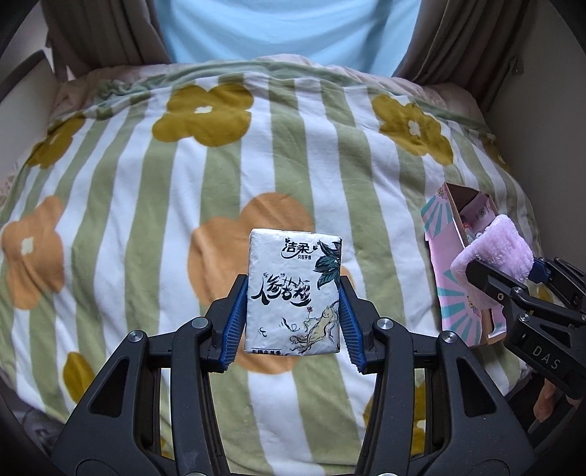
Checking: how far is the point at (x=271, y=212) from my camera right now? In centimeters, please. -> 39.9
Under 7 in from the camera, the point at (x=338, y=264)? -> yes
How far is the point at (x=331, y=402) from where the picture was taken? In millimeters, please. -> 245
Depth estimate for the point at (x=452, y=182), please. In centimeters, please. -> 46.1
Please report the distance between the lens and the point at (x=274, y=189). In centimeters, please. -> 41.3
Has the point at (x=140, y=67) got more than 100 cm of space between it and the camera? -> no
